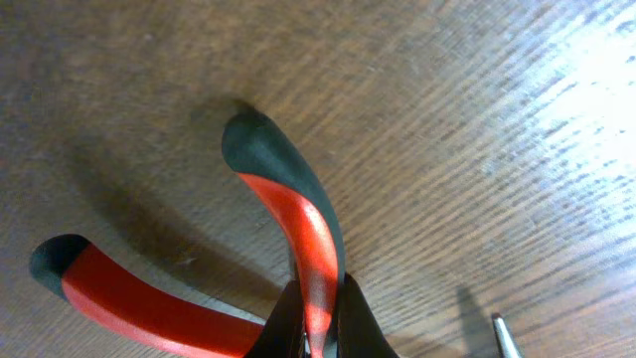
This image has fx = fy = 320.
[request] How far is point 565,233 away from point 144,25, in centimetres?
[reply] 10.9 cm
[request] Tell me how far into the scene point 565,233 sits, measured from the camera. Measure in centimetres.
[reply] 8.1 cm
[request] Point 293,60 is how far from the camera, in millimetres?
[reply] 66 mm
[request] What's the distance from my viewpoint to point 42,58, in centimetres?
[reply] 7.0 cm
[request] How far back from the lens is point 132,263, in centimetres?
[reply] 9.9 cm
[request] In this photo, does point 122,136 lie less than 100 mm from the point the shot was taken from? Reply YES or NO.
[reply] YES
